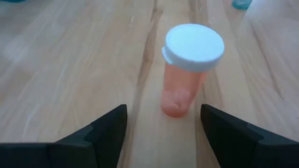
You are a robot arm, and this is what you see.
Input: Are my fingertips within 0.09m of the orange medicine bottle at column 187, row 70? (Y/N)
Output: Y
